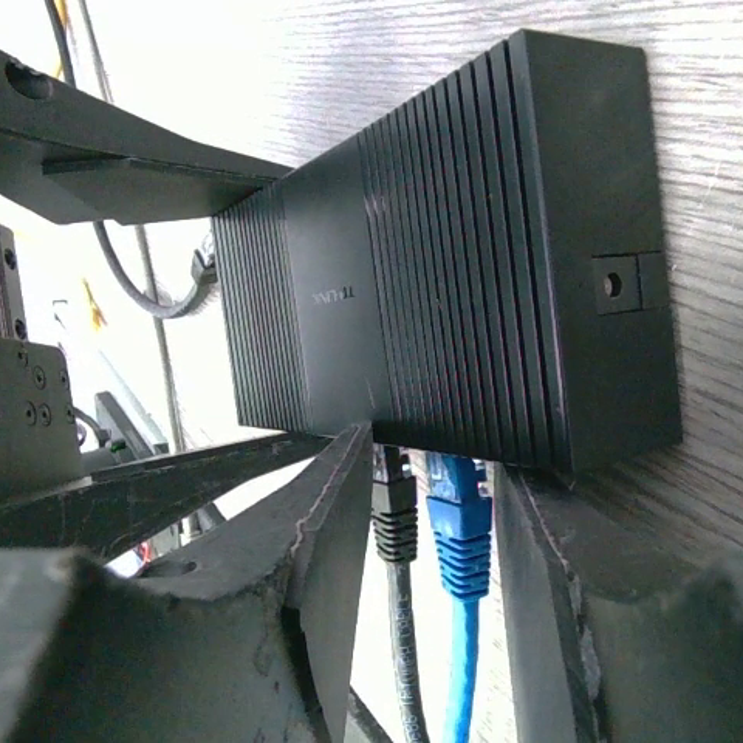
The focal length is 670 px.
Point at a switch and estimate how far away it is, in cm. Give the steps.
Position in the image: (451, 262)
Opposite edges: (424, 90), (463, 455)
Size in pixels = √((463 − 424)² + (455 − 90)²) = 367 px
Actual size ≈ 6.6 cm
Depth = focal length × actual size ÷ size in pixels = 670 × 6.6 ÷ 367 = 12.0 cm
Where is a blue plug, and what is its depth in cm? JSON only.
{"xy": [460, 527], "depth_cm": 14.1}
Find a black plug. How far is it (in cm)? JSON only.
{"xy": [392, 511], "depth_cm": 16.4}
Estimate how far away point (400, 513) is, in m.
0.17
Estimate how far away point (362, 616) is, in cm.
22.8
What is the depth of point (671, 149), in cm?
11.0
